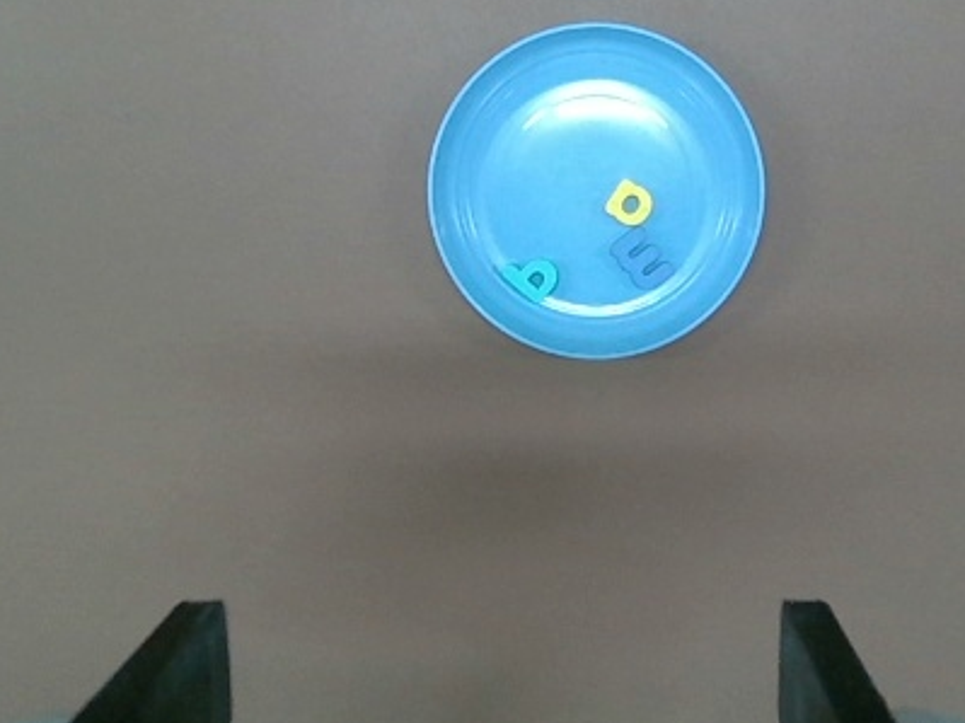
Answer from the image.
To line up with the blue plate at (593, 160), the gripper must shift right.
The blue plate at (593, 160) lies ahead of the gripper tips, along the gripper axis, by 41.1 centimeters.
